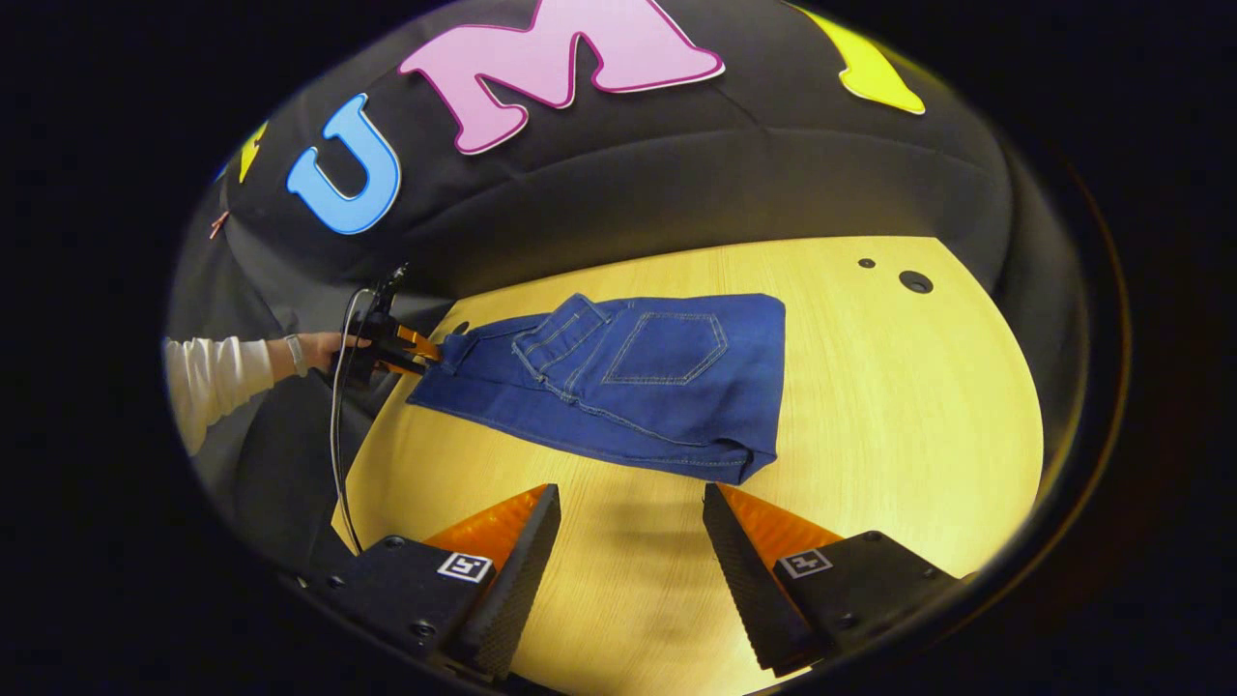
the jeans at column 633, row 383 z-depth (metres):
0.32
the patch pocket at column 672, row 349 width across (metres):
0.12
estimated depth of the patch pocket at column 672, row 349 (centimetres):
33
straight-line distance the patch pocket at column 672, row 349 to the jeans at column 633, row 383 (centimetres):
6
